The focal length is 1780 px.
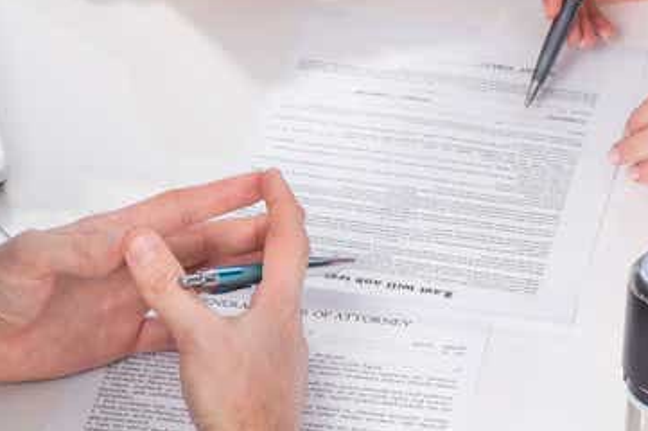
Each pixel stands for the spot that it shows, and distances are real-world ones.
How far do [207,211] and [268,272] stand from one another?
7 cm

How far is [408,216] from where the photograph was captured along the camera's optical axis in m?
1.30

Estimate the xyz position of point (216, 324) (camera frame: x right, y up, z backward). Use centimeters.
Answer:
(-7, -7, -112)

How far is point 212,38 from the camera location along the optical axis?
150 centimetres

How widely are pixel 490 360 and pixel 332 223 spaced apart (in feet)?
0.58

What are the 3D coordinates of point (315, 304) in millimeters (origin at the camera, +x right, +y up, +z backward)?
(-6, -61, -1225)

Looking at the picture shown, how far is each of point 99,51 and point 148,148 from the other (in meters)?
0.14

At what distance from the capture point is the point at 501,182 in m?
1.33

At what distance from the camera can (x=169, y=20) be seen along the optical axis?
1.52m

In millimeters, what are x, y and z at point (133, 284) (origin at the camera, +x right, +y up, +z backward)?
(-129, -47, -1206)

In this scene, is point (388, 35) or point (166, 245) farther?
point (388, 35)

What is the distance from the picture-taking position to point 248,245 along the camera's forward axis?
1.23 m

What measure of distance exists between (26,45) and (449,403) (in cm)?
54

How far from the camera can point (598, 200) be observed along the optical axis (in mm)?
1323

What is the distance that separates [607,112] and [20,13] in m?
0.51

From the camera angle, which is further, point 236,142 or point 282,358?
point 236,142

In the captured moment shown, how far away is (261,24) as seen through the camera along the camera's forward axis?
1514mm

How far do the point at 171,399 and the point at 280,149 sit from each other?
27 centimetres

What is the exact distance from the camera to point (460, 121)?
1394 mm

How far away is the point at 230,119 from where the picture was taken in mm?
1404
